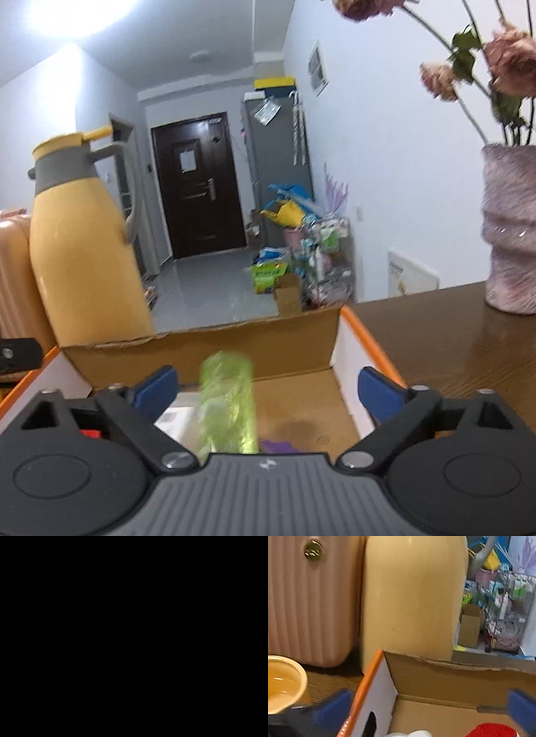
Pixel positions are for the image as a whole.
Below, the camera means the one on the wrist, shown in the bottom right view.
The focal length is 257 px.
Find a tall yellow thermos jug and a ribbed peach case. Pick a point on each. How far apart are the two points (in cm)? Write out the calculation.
Tall yellow thermos jug: pixel (413, 577), depth ≈ 29.6 cm
Ribbed peach case: pixel (275, 584), depth ≈ 28.8 cm
Offset in the image plane ≈ 18.4 cm
Depth offset = 29.6 - 28.8 = 0.8 cm
Distance = √(offset in the image plane² + depth offset²) = √(18.4² + 0.8²) = 18.4 cm
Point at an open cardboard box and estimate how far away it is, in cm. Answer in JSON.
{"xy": [494, 684], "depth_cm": 31.4}
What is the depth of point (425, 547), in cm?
28.6
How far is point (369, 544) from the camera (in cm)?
29.7
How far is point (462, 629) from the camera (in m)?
2.08
